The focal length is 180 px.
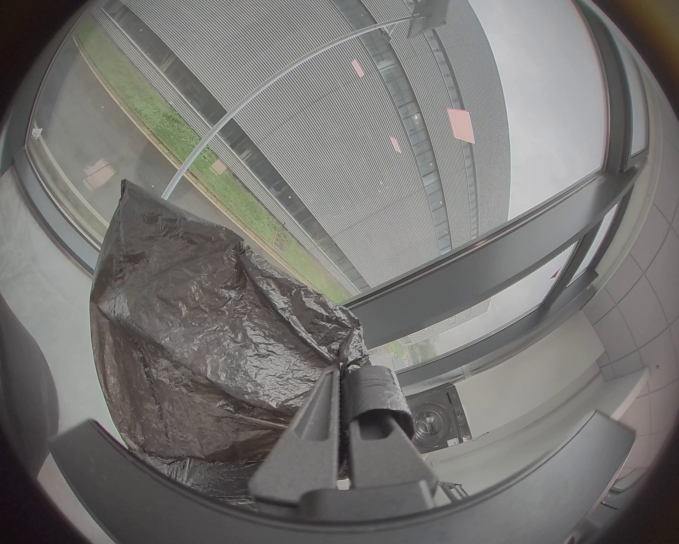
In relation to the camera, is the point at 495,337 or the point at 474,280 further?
the point at 495,337

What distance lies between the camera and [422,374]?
5.471ft

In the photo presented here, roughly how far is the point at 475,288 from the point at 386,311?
0.29 meters

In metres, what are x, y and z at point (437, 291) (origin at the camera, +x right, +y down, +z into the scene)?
(0.297, 0.058, 0.525)

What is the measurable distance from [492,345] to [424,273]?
1.65 meters

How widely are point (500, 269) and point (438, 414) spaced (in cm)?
186.6

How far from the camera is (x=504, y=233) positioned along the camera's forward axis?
485mm

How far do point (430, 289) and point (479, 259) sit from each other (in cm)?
19.6

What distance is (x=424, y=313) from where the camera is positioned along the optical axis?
51.2cm

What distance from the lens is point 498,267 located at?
0.47m

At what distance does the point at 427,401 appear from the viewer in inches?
63.63

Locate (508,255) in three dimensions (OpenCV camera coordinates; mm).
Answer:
(542, -55, 463)

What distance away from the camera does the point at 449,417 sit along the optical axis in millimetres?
1405

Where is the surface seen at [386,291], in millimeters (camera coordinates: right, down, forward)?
(152, 62, 596)

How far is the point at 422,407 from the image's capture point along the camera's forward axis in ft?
5.27

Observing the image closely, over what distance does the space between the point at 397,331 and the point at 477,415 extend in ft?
6.30

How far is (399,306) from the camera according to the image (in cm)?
55.2

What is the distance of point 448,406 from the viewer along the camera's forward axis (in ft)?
4.82

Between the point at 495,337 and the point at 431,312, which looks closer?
the point at 431,312

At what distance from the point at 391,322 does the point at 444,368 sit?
1.61 meters
